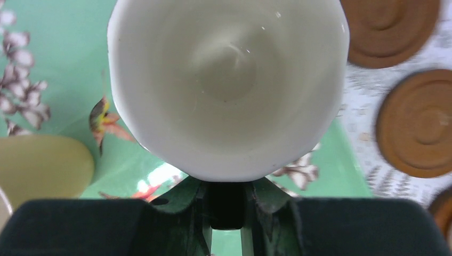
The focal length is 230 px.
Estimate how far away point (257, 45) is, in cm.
10.6
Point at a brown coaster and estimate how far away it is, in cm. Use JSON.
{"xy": [413, 128], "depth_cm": 23.1}
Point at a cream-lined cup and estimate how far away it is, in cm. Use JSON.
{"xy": [228, 66], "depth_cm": 11.2}
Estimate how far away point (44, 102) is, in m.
0.221
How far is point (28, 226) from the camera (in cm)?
3.1
